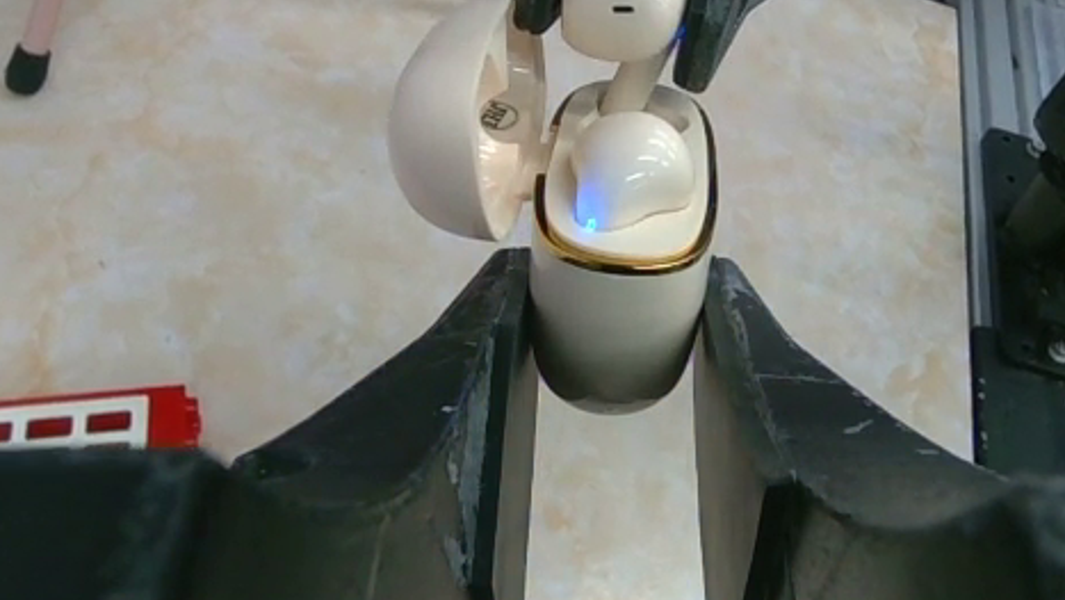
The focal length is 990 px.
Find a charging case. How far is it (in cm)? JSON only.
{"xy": [477, 156], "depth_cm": 11.9}
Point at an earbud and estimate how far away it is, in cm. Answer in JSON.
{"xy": [632, 160], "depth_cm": 11.6}
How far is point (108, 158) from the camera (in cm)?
52.7
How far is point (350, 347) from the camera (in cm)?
48.7
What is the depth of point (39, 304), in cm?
46.3
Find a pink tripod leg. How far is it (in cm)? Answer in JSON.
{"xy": [28, 69], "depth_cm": 53.0}
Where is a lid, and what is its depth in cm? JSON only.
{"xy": [470, 92], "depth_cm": 11.9}
